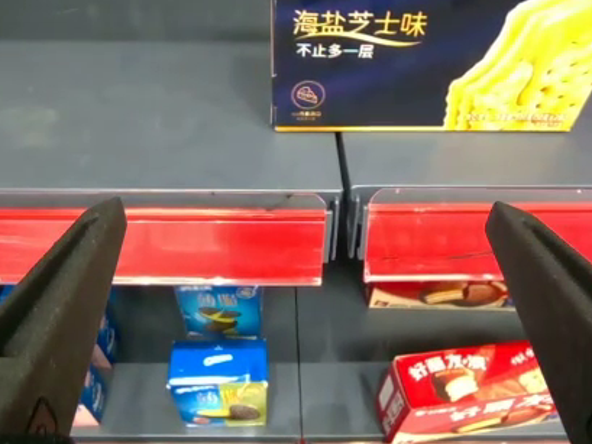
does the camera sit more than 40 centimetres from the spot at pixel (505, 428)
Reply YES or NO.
YES.
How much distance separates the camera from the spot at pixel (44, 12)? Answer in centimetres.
Around 34.0 centimetres.
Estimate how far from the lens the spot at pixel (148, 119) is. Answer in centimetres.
It's about 26.2 centimetres away.
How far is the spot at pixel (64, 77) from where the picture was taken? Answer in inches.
Maybe 11.3 inches.
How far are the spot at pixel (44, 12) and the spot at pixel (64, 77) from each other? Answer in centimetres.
Best guess: 9.5 centimetres.
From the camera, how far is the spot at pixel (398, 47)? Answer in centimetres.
Its depth is about 22.2 centimetres.
